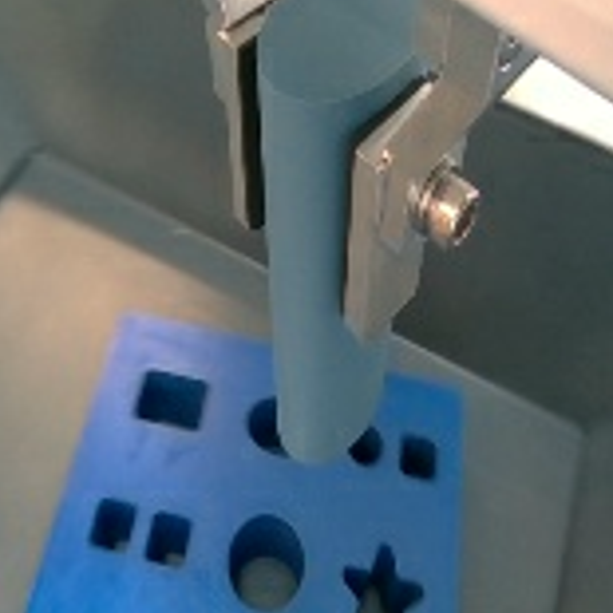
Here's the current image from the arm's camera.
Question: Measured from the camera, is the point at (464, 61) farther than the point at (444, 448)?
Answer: no

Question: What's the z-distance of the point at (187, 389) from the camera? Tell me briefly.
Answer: The point at (187, 389) sits about 396 mm away.

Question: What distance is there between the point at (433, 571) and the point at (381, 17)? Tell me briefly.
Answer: approx 268 mm

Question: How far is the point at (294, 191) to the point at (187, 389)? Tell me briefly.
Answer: It's about 281 mm.

